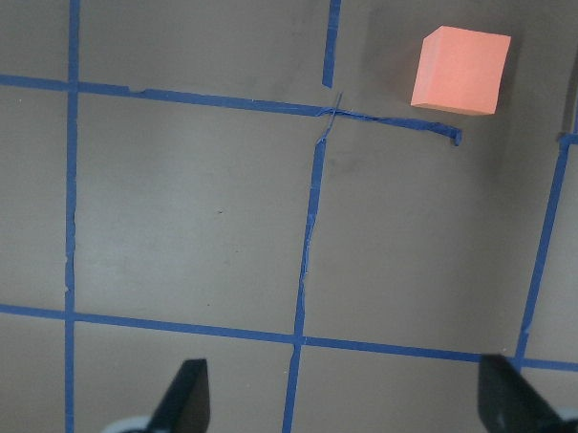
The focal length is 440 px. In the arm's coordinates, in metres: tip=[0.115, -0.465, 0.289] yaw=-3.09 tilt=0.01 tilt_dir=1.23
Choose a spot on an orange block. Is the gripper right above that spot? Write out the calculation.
Orange block: pixel (461, 63)
Spot straight below the gripper: (323, 231)
Error right in the picture ≈ 0.115 m
Error up in the picture ≈ 0.149 m
Picture right, in the arm's axes = (cos(yaw), sin(yaw)) = (cos(-3.09), sin(-3.09)) = (-0.999, -0.052)
Picture up, in the arm's axes = (-sin(yaw), cos(yaw)) = (0.052, -0.999)
Move = error right × picture right + error up × picture up = 0.115 × (-0.999, -0.052) + 0.149 × (0.052, -0.999) = (-0.107, -0.155) m
Target = tip + move = (0.115, -0.465) + (-0.107, -0.155) = (0.008, -0.620) m
Distance to move = √((-0.107)² + (-0.155)²) = 0.188 m
Lined up (within 0.02 m)? 0.188 ≥ 0.02, so no
